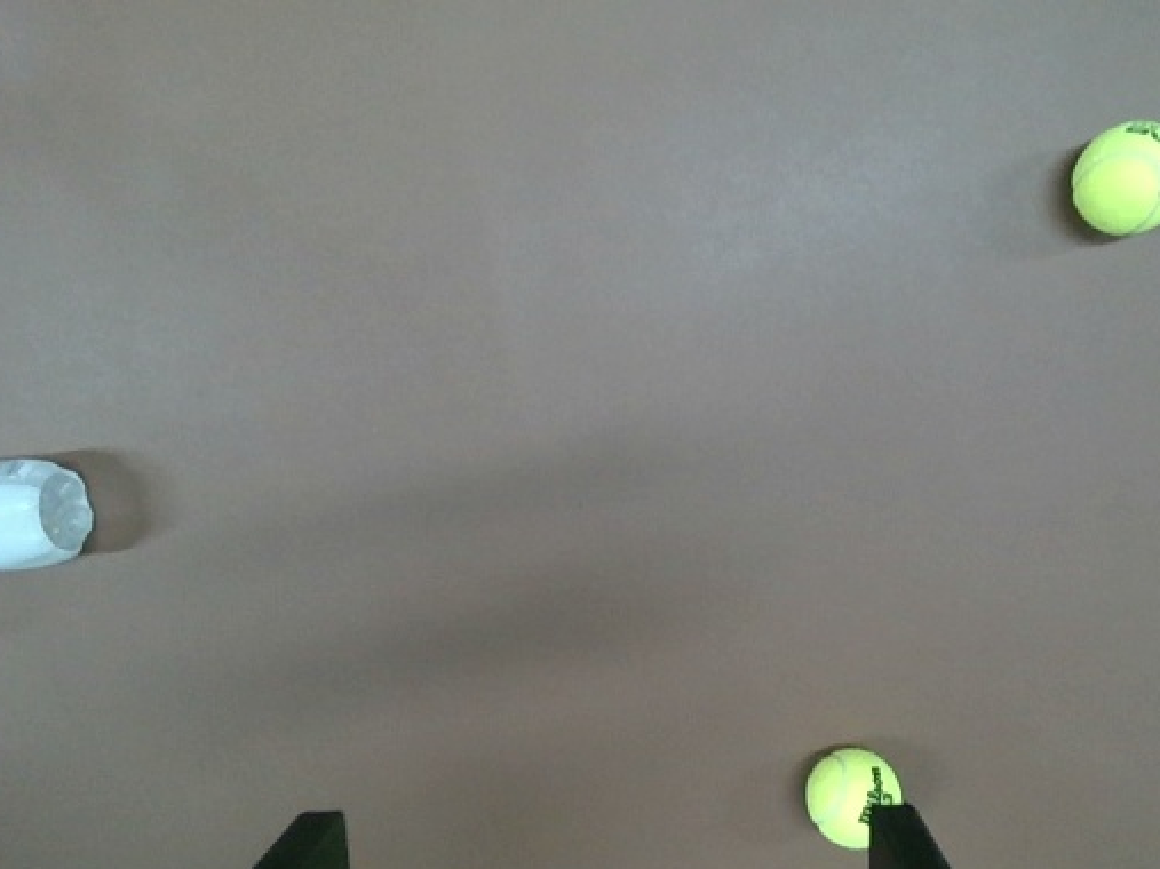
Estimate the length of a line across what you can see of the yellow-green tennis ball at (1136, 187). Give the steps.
Real size: about 6.5 cm
Opposite edges: (1108, 130), (1155, 224)
Size in the image = sqrt((1155 - 1108)^2 + (224 - 130)^2) = 105 px
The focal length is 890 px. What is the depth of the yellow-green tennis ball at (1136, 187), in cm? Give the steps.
Depth = focal length * real size / size in the image = 890 * 6.5 / 105 = 55.1 cm
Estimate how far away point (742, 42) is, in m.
0.570
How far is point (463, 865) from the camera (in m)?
0.695
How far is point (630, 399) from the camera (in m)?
0.618
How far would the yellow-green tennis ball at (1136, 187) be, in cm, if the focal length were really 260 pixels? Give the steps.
Depth = focal length * real size / size in the image = 260 * 6.5 / 105 = 16.1 cm
